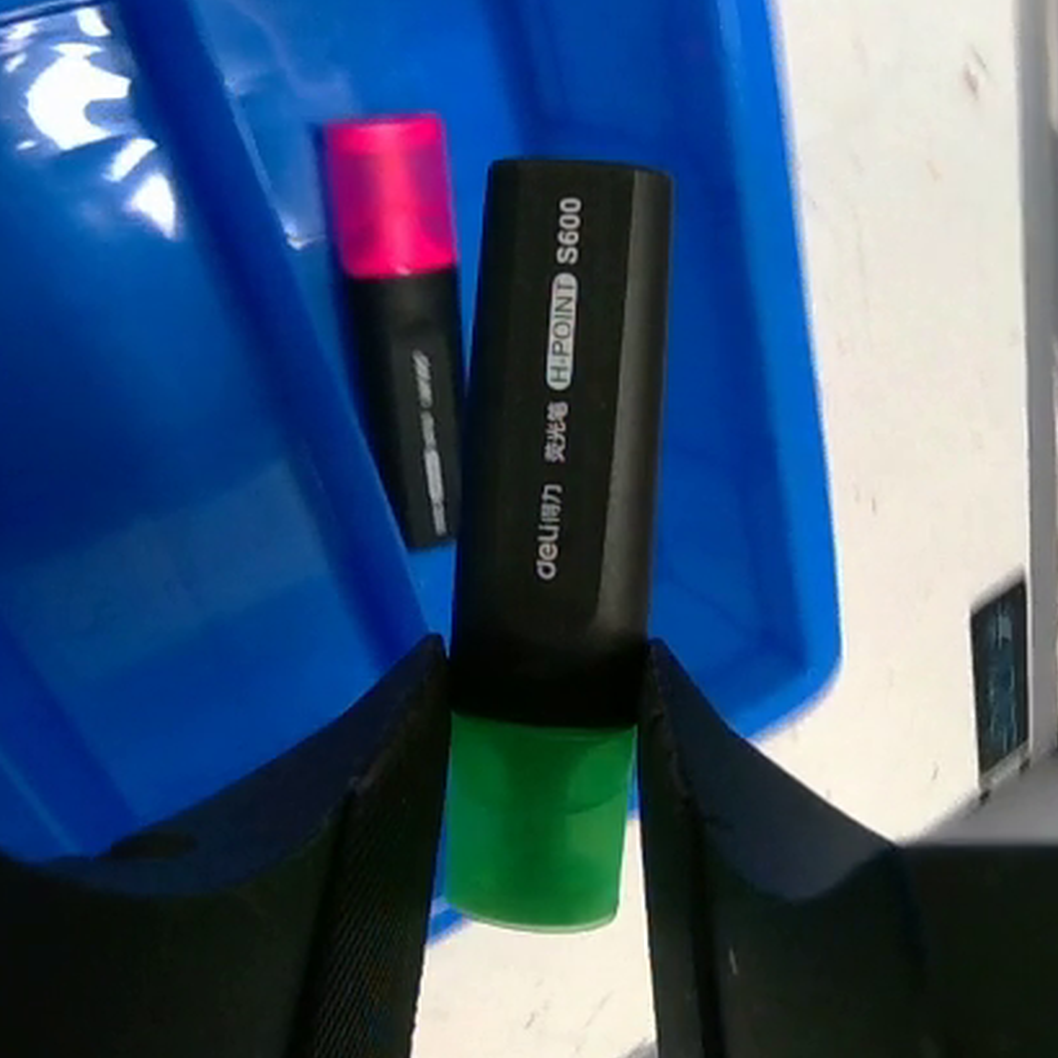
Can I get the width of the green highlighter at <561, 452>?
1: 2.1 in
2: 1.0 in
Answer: 2: 1.0 in
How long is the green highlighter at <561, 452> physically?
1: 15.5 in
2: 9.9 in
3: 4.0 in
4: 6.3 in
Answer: 3: 4.0 in
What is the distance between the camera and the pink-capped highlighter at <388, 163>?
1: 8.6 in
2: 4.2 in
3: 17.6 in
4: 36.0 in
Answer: 1: 8.6 in
